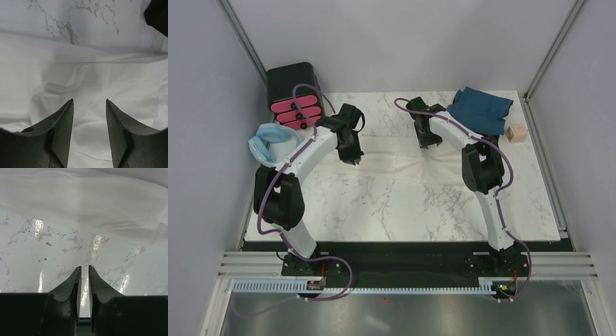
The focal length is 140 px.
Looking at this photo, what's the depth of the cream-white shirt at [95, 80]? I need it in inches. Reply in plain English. The cream-white shirt at [95, 80] sits about 6.7 inches away.
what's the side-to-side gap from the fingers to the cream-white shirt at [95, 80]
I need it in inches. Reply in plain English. Maybe 0.3 inches to the right.
